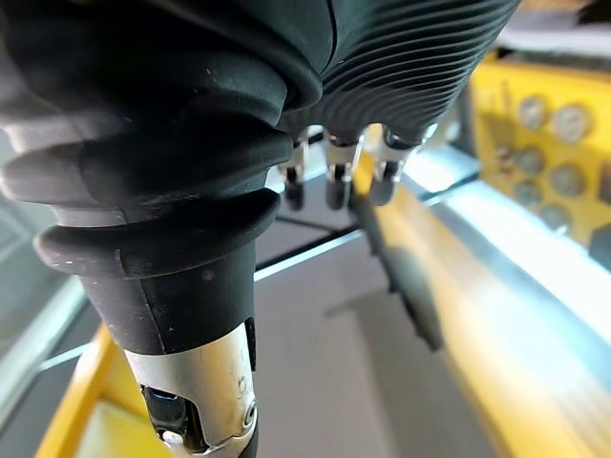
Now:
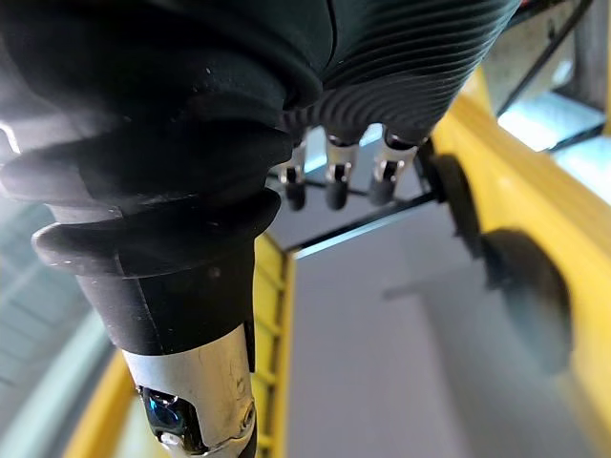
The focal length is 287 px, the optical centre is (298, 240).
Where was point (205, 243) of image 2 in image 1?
on the gripper
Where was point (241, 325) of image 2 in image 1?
on the gripper
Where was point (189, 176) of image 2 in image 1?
on the gripper
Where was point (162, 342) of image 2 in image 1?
on the gripper
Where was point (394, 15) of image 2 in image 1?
on the gripper
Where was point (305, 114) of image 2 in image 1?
on the gripper
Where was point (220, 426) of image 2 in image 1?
on the gripper
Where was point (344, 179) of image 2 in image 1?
on the gripper
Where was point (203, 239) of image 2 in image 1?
on the gripper
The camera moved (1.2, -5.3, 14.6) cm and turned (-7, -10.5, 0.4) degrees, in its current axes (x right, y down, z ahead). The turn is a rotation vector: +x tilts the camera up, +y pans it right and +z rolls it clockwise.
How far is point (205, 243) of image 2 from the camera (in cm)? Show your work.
In image 1: it moves with the camera, so can't triangulate
Estimated depth ~ 5.6 cm
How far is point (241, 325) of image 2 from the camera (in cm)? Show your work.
In image 1: it moves with the camera, so can't triangulate
Estimated depth ~ 7.3 cm
